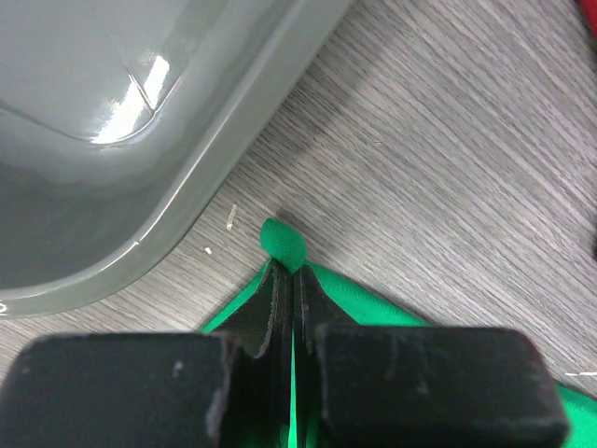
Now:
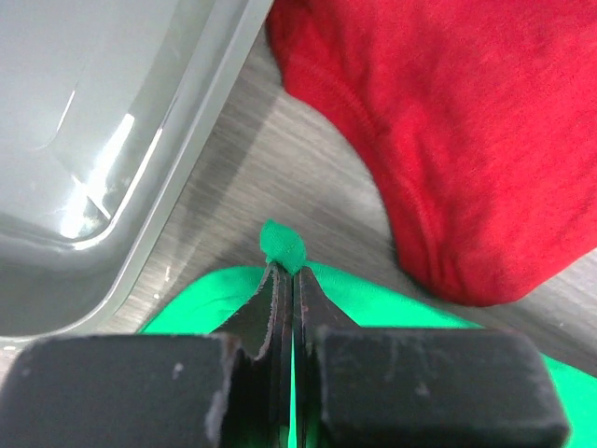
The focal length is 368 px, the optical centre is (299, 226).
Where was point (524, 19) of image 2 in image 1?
out of view
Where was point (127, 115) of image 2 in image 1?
out of view
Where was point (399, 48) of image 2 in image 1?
out of view
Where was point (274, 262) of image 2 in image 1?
on the gripper
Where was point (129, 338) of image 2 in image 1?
on the gripper
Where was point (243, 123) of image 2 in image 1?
out of view
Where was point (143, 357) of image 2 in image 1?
on the gripper
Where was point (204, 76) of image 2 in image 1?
out of view
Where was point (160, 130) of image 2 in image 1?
out of view
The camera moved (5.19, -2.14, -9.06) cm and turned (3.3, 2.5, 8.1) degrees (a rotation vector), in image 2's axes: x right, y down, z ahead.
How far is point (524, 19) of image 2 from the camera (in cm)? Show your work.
Same point in image 1: out of view, so can't triangulate
Estimated depth ~ 14.8 cm
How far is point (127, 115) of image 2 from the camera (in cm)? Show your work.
Same point in image 1: out of view, so can't triangulate
Estimated depth ~ 20.2 cm
